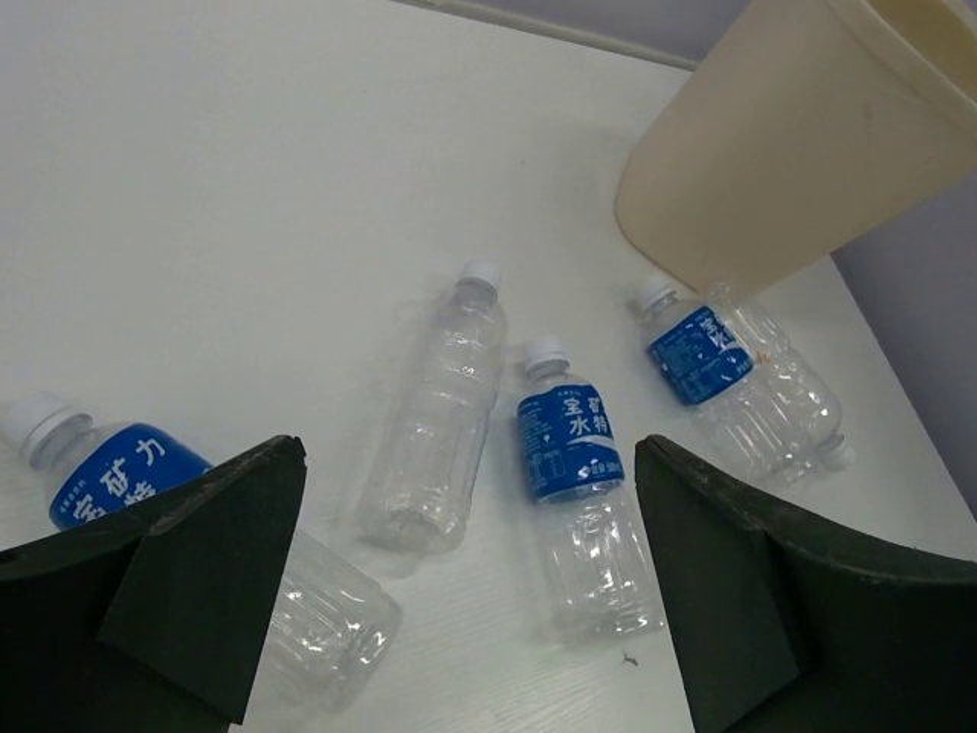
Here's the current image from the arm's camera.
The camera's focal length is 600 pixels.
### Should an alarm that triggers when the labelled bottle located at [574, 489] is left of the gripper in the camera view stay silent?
yes

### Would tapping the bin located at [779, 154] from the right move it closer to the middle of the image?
yes

